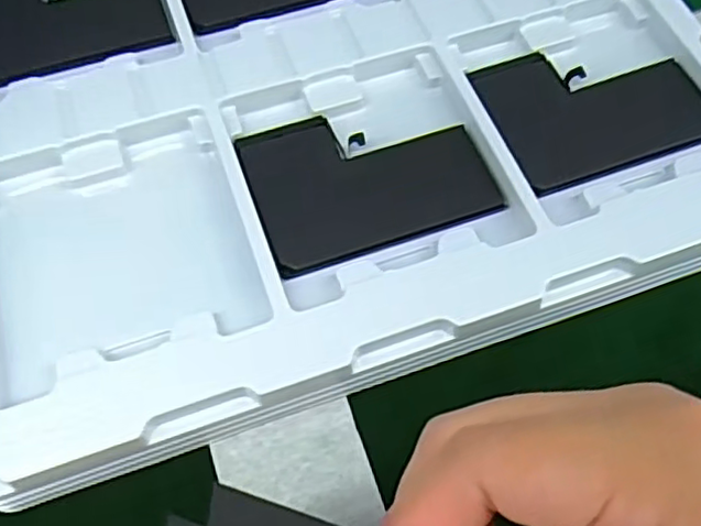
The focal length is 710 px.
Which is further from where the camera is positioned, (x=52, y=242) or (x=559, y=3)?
(x=559, y=3)

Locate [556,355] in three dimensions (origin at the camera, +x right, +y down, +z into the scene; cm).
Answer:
(7.7, 3.5, 26.7)

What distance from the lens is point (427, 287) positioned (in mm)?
253

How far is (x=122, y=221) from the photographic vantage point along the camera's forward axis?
27.8 cm

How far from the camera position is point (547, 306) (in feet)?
0.84

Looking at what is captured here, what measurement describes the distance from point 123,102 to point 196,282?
0.09 m

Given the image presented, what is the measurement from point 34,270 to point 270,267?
9.1 cm

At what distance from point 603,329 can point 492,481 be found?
150 millimetres

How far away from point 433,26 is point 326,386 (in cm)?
16.7

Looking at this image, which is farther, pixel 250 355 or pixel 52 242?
pixel 52 242

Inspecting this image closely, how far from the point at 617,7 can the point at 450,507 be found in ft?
0.88

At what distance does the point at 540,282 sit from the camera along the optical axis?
0.818ft

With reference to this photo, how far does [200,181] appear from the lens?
0.28 metres

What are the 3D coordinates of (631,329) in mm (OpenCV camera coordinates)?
(107, 25, 272)

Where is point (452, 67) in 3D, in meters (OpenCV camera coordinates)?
(0.043, -0.083, 0.301)

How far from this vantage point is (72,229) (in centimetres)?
27.8

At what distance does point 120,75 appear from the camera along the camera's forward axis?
0.993 ft

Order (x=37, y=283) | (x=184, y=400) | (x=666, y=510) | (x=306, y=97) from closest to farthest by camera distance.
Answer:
1. (x=666, y=510)
2. (x=184, y=400)
3. (x=37, y=283)
4. (x=306, y=97)

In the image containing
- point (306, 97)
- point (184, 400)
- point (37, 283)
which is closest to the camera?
point (184, 400)

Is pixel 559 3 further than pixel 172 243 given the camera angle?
Yes

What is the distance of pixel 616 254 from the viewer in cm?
25.6

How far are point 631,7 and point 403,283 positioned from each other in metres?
0.18

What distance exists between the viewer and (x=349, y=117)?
0.974 feet
